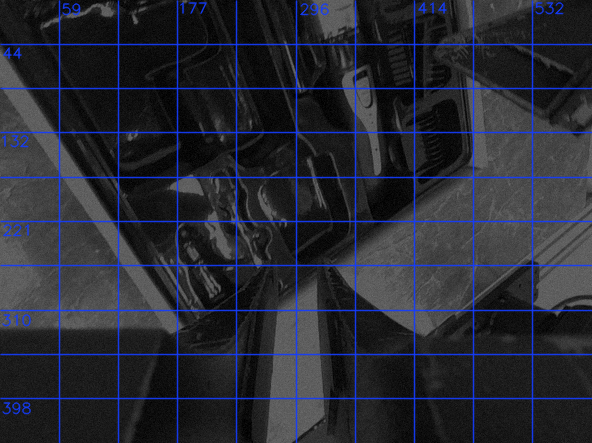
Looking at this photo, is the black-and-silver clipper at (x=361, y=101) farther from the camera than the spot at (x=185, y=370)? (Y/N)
Y
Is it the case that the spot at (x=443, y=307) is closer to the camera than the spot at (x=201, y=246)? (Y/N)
N
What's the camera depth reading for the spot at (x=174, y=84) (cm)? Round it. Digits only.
19
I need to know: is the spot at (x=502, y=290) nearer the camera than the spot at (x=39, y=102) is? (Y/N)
N
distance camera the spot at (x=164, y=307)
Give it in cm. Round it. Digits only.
19
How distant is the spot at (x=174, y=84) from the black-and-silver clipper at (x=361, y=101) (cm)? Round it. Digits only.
11
